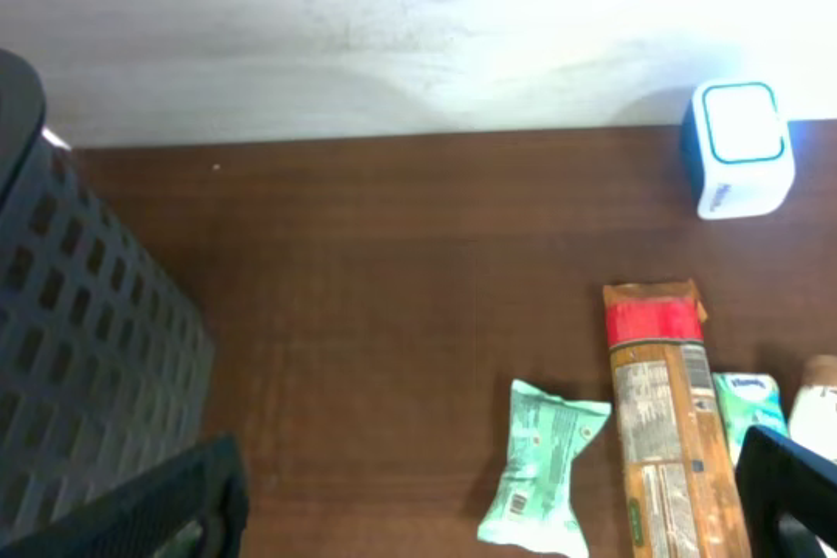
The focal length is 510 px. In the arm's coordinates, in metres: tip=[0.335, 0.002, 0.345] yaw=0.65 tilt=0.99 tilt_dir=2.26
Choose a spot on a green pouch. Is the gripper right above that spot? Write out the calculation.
Green pouch: pixel (543, 464)
Spot straight below the gripper: (516, 546)
Offset right in the picture ≈ 0.022 m
Offset up in the picture ≈ 0.057 m
Picture right, in the arm's axes = (cos(yaw), sin(yaw)) = (cos(0.65), sin(0.65)) = (0.796, 0.605)
Picture up, in the arm's axes = (-sin(yaw), cos(yaw)) = (-0.605, 0.796)
Move = offset right * picture right + offset up * picture up = 0.022 * (0.796, 0.605) + 0.057 * (-0.605, 0.796) = (-0.017, 0.059) m
New position = tip + move = (0.335, 0.002) + (-0.017, 0.059) = (0.318, 0.061) m
Length of the move = sqrt((-0.017)^2 + 0.059^2) = 0.061 m
Lined up (within 0.02 m)? 0.061 >= 0.02, so no
